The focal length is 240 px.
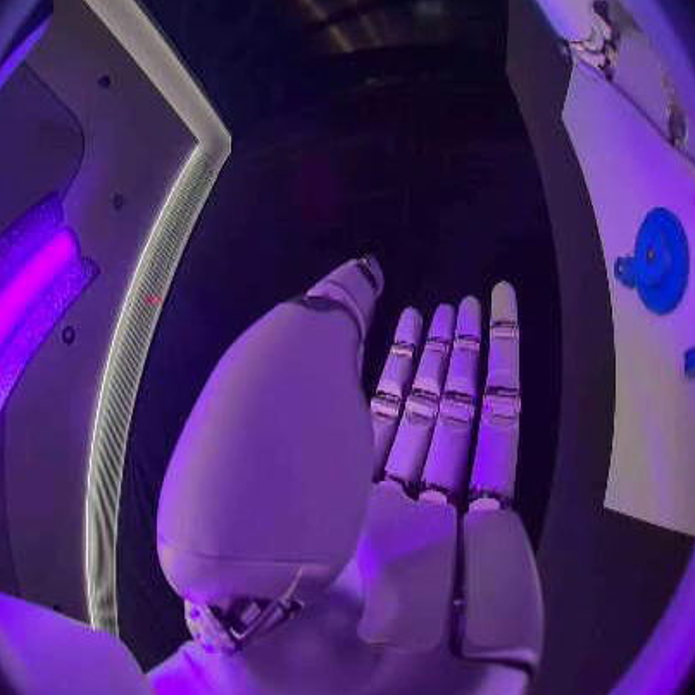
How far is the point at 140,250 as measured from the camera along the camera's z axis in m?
1.026

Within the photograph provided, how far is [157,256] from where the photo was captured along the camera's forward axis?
1.089 m

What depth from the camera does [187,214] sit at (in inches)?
47.50

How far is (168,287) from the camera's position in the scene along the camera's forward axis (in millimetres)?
1138

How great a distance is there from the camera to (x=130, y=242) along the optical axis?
961mm

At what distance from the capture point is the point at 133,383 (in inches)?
38.76

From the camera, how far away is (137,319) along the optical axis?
100.8cm

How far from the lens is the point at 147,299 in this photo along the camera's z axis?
105.0cm
